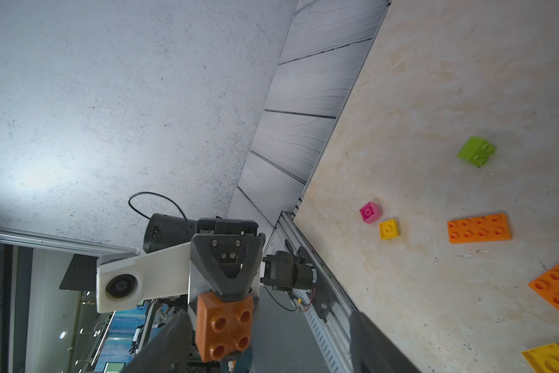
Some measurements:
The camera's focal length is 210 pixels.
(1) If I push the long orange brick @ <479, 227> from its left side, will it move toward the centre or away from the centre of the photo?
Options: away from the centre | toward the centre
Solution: away from the centre
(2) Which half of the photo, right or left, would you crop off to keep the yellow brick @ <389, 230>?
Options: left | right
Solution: left
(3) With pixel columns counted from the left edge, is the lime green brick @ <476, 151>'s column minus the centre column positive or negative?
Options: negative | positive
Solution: positive
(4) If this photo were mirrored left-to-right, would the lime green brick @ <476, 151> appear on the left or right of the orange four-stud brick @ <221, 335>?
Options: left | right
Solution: left
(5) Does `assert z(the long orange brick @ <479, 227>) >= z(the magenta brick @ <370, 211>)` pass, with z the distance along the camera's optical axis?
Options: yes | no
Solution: no
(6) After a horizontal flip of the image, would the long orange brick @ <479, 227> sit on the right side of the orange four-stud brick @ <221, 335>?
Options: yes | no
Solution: no
